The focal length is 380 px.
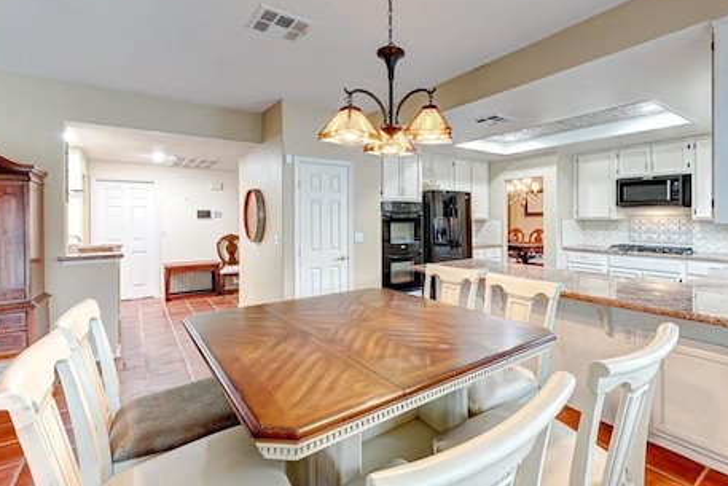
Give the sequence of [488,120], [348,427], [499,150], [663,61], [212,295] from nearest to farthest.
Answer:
[348,427]
[663,61]
[488,120]
[499,150]
[212,295]

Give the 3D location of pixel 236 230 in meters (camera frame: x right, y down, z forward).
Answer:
(-2.31, -0.29, 7.65)

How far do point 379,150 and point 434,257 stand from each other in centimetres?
326

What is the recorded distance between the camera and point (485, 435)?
2.11 feet

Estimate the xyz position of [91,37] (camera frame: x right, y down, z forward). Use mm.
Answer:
(-1818, -1416, 2789)

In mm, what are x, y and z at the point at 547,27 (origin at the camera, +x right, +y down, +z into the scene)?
(1198, -1402, 2255)

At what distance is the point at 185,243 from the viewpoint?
724 cm

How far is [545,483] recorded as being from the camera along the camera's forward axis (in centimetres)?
115

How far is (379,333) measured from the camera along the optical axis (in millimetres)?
1751

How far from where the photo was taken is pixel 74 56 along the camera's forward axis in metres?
3.14

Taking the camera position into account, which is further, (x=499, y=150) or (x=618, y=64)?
(x=499, y=150)

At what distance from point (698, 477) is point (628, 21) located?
2.42 meters

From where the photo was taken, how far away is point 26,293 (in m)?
3.33

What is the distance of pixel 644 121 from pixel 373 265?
11.3 ft

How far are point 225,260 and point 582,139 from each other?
19.7ft

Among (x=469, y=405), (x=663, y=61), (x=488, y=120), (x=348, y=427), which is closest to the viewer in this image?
(x=348, y=427)

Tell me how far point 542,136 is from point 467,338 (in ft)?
13.0

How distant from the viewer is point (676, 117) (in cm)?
329

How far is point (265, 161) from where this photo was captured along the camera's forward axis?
4712mm

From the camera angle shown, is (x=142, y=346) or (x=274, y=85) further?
(x=142, y=346)

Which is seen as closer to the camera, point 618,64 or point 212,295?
point 618,64

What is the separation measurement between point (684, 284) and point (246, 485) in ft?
8.69

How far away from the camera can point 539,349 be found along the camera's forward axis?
1567 millimetres
